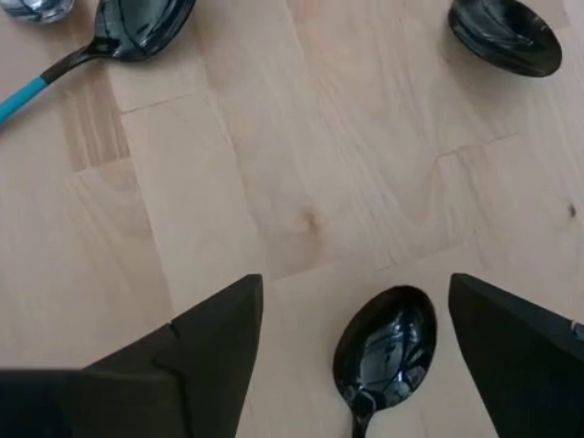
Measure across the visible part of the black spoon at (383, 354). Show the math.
True size ≈ 5.6 cm
Endpoints: (341, 396), (433, 305)
Size in pixels = √((433 − 341)² + (396 − 305)²) = 129 px
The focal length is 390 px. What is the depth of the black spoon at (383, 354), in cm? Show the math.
Depth = focal length × true size ÷ size in pixels = 390 × 5.6 ÷ 129 = 16.9 cm
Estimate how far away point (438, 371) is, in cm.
18.0
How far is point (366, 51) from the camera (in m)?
0.194
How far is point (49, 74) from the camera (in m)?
0.174
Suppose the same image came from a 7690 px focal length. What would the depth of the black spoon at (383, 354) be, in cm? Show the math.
Depth = focal length × true size ÷ size in pixels = 7690 × 5.6 ÷ 129 = 333.8 cm
